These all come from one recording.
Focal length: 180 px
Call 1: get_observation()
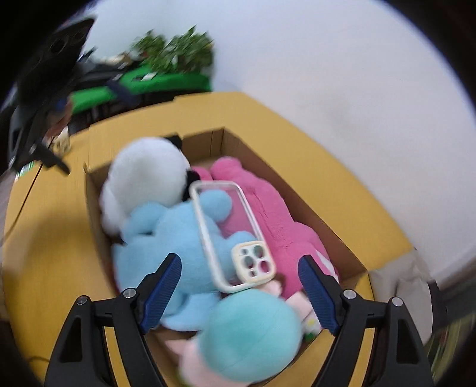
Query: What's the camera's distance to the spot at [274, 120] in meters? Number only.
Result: 0.756
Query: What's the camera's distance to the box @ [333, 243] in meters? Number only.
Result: 0.319
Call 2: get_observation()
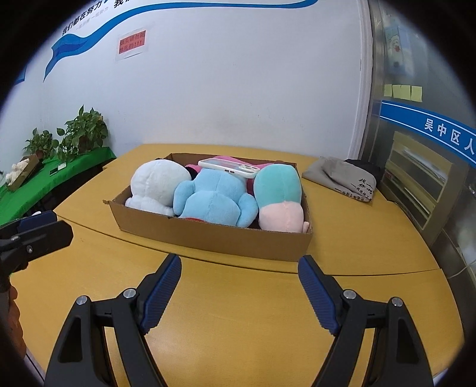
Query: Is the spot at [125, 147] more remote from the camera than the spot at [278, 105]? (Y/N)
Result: Y
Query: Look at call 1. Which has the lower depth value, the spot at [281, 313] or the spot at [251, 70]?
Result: spot at [281, 313]
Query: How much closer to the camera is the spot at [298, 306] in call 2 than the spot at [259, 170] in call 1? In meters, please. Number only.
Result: 0.133
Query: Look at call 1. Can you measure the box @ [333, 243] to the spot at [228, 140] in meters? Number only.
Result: 0.352
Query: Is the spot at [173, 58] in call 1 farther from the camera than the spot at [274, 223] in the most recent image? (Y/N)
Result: Y
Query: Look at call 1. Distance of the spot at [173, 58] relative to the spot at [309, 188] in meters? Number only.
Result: 1.145
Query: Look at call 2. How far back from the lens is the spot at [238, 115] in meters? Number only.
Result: 0.934
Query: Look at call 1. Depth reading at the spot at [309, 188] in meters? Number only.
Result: 0.503
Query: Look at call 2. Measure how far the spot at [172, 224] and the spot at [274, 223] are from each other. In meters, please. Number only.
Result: 0.203
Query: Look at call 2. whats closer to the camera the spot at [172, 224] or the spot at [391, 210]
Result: spot at [172, 224]
